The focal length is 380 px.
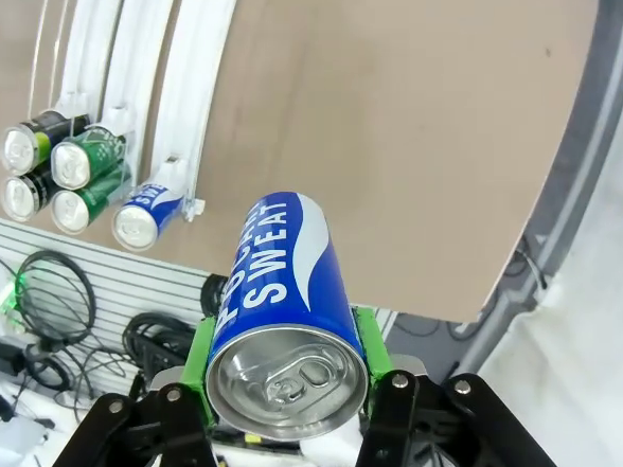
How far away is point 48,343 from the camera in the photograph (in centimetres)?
69.6

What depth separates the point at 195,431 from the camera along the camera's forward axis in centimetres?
8.3

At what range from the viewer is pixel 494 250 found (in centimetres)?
56.4

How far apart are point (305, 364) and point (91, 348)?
906mm

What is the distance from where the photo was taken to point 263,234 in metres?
0.166

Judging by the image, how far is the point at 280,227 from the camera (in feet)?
0.554

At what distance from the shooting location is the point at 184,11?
1.290 ft

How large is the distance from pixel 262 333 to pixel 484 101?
481 mm

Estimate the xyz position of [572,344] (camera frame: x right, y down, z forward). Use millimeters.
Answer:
(1116, 470, 1320)

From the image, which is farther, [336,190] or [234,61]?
[336,190]

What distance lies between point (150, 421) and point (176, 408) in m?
0.010

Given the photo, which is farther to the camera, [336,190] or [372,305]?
[372,305]

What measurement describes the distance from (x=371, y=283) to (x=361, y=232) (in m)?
0.089

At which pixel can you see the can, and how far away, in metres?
[284, 312], 0.112 metres

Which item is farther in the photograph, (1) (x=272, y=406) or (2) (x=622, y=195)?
(2) (x=622, y=195)

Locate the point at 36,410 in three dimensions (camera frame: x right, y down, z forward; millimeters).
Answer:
(-804, 515, 827)

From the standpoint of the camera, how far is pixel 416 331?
1838 mm

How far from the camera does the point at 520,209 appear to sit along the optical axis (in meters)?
0.535
